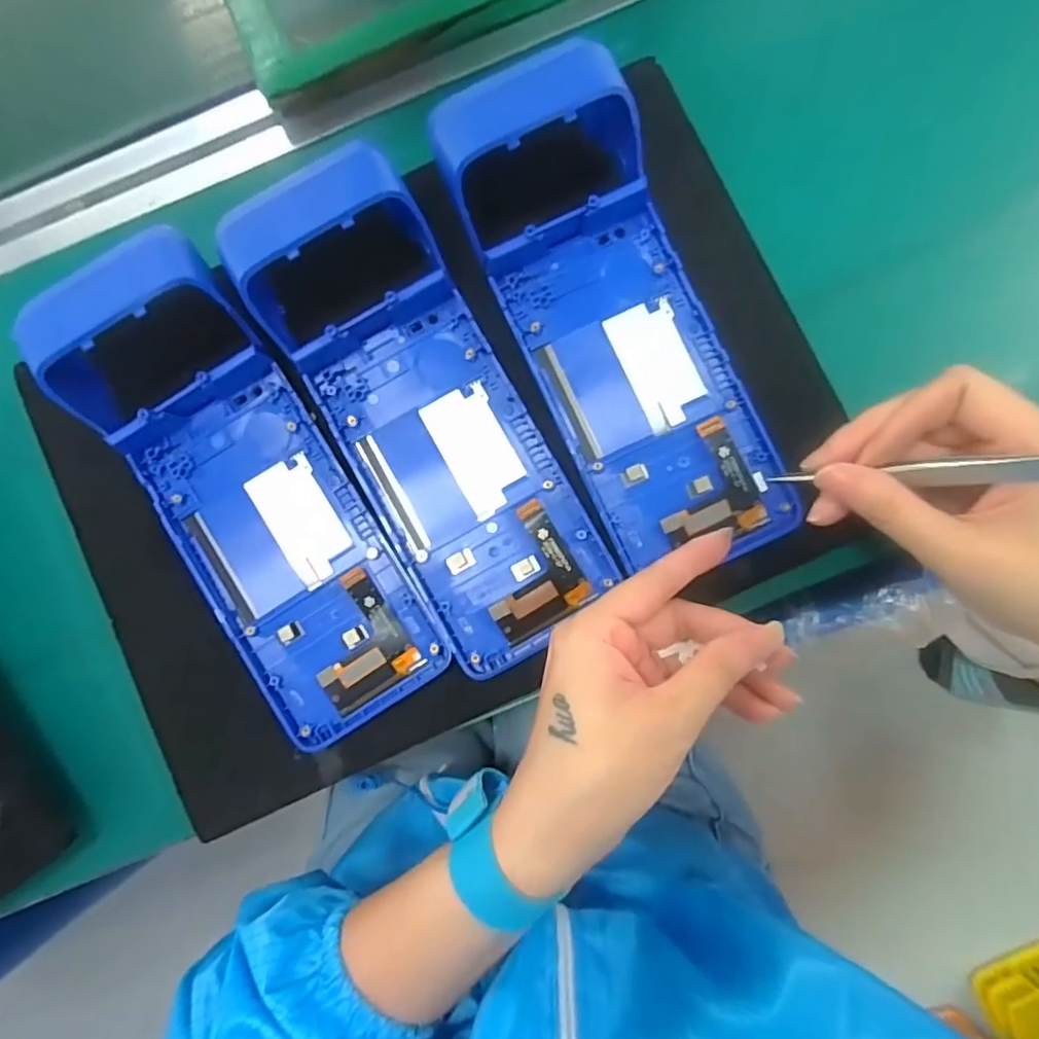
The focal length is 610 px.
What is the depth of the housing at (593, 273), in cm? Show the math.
Edges: (521, 60), (734, 556)
Physical size ≈ 22.5 cm
Size in pixels = √((734 - 521)² + (556 - 60)²) = 540 px
Distance from the camera = focal length · physical size / size in pixels = 610 · 22.5 / 540 = 25.4 cm
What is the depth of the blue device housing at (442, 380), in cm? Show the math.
Edges: (273, 184), (545, 641)
Physical size ≈ 22.3 cm
Size in pixels = √((545 - 273)² + (641 - 184)²) = 532 px
Distance from the camera = focal length · physical size / size in pixels = 610 · 22.3 / 532 = 25.6 cm
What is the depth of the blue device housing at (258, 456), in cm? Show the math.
Edges: (79, 267), (387, 708)
Physical size ≈ 22.7 cm
Size in pixels = √((387 - 79)² + (708 - 267)²) = 538 px
Distance from the camera = focal length · physical size / size in pixels = 610 · 22.7 / 538 = 25.7 cm
